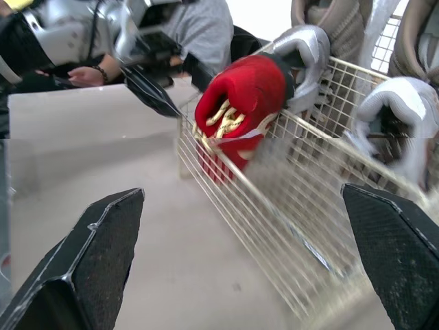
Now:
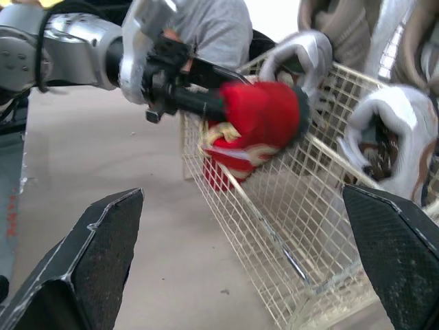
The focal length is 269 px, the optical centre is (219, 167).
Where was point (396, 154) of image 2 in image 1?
[406, 143]
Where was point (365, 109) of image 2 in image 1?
[375, 101]
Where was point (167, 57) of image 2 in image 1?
moved
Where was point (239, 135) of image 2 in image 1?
moved
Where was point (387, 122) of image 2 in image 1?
[397, 113]
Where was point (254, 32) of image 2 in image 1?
[235, 28]
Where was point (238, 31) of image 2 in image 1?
[219, 28]
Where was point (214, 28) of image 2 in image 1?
[195, 25]
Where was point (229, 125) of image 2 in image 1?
moved
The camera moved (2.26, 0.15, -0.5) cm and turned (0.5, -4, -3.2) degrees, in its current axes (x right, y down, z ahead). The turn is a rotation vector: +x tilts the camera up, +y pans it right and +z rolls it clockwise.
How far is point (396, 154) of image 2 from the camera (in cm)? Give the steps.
Same point in image 1: (406, 143)
Lens distortion: too large to triangulate
Depth ≈ 17.1 cm
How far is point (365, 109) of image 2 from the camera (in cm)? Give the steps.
Same point in image 1: (375, 101)
Lens distortion: small
With the camera's turn undone = (375, 101) rotated by (-0.5, 4, 3.2) degrees = (404, 110)
Disparity in x = 404 − 365 = 39 px
Pixels from centre = 404 − 219 = 185 px
Depth = (focal length × move right − pixels from centre × move ahead) / disparity = (269 × 2.26 − 185 × (-0.5)) / 39 = (607.94 − (-92.5)) / 39 = 700.44 / 39 = 18.0 cm
